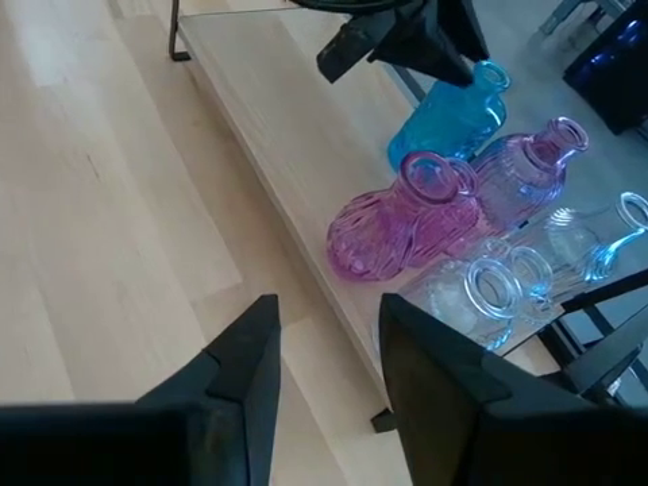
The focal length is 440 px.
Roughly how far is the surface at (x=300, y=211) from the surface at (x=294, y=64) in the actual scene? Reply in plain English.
The actual distance between the surface at (x=300, y=211) and the surface at (x=294, y=64) is close to 6.8 inches.

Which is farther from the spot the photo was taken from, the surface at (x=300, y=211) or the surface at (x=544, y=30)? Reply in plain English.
Of the surface at (x=300, y=211) and the surface at (x=544, y=30), the more remote from the camera is the surface at (x=544, y=30).

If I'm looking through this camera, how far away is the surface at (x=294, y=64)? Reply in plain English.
Looking through the camera, the surface at (x=294, y=64) is about 17.0 inches away.

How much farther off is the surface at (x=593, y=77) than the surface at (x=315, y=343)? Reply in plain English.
The additional distance from the camera to the surface at (x=593, y=77), beyond the surface at (x=315, y=343), is 82.6 inches.

